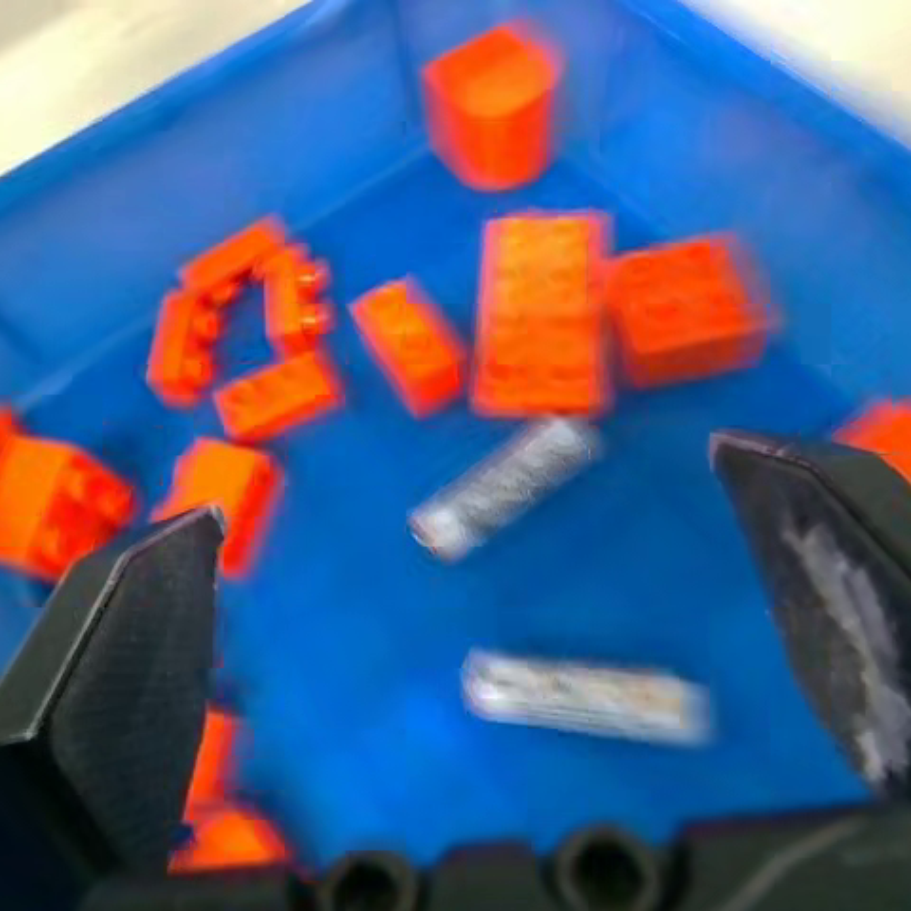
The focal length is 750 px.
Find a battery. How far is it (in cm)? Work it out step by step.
Location: (551, 450)
Edge pixels: (424, 544), (587, 423)
Apparent size = √((587 - 424)² + (544 - 423)²) = 203 px
Physical size ≈ 5.4 cm
Distance = focal length × physical size / apparent size = 750 × 5.4 / 203 = 20.0 cm
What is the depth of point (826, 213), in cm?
17.3
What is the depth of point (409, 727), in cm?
17.8
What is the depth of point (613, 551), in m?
0.190
